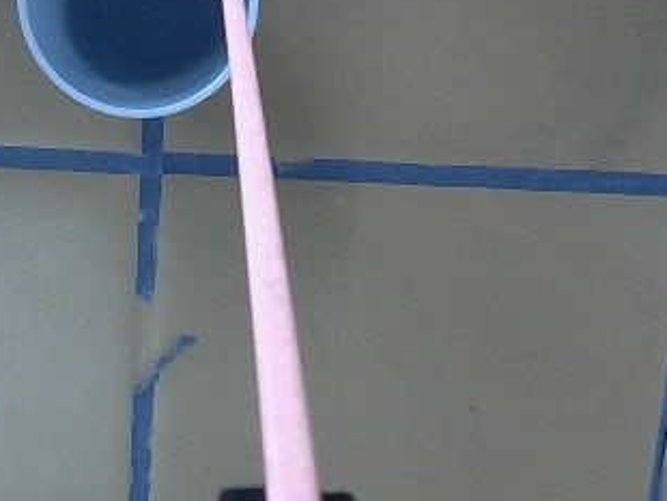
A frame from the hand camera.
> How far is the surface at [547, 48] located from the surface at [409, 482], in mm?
About 209 mm
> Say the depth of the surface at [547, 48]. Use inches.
About 17.3 in
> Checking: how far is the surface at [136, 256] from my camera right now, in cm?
About 44.7 cm
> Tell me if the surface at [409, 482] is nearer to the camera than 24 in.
Yes
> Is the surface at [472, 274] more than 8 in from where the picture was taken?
Yes
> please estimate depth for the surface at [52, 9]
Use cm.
About 34.6 cm
